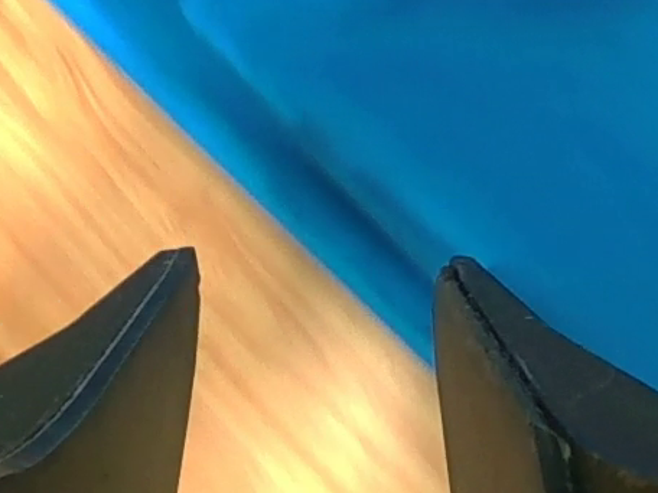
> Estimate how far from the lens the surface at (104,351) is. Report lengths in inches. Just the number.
4.0
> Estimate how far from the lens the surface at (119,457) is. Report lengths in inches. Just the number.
4.0
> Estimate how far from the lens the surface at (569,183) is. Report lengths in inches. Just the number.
7.2
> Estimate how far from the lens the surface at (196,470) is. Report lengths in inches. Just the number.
8.4
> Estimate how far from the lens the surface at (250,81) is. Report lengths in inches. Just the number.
8.2
